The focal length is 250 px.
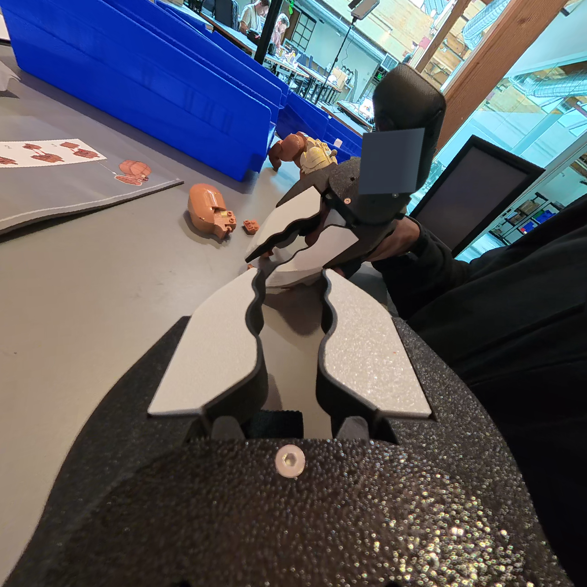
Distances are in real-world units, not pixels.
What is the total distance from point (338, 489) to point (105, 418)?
0.06 meters

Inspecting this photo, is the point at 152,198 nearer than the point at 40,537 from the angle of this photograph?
No

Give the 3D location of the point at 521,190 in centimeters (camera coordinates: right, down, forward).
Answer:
(62.5, -28.2, 67.6)

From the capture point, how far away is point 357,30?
4931 millimetres

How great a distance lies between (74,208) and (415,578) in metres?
0.26

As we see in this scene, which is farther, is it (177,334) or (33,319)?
(33,319)

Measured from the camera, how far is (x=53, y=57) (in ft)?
0.88

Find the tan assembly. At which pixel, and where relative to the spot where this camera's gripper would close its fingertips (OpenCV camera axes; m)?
(208, 209), offset (-0.081, -0.070, 0.095)

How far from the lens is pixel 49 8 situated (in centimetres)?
24.0

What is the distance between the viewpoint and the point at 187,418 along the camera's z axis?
0.198 feet

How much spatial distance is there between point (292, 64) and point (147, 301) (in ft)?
19.80

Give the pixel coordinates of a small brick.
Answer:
[250, 227]

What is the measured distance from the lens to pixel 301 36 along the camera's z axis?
498.7 cm

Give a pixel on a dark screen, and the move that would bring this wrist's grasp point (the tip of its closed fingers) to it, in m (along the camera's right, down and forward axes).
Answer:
[470,197], offset (0.563, -0.296, 0.640)

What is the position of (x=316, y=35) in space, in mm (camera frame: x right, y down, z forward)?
(464, -5117, 4881)

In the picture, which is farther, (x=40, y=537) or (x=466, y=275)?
(x=466, y=275)

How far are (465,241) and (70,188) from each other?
3.133 ft

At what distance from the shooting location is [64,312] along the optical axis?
14.5 centimetres

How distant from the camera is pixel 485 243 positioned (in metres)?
4.08

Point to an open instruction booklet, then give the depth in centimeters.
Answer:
(63, 184), 19.9 centimeters

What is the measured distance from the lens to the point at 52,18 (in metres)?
0.24
